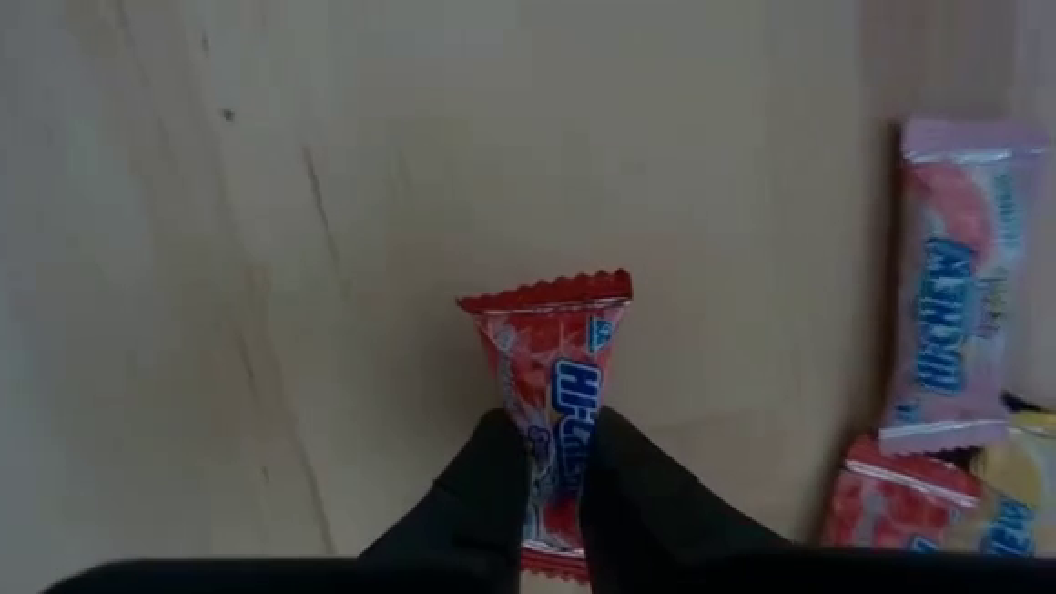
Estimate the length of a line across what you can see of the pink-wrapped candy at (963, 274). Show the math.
Actual span ≈ 6.0 cm
Edge pixels: (951, 446), (975, 123)
Span in pixels = √((975 − 951)² + (446 − 123)²) = 324 px
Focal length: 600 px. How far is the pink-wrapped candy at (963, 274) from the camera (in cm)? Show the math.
Distance from the camera = focal length × actual span / span in pixels = 600 × 6.0 / 324 = 11.1 cm
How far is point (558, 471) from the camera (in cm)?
9.0
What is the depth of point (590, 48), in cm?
9.8
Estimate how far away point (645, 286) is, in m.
0.110
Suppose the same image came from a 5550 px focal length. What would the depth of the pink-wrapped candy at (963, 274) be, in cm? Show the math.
Distance from the camera = focal length × actual span / span in pixels = 5550 × 6.0 / 324 = 102.8 cm
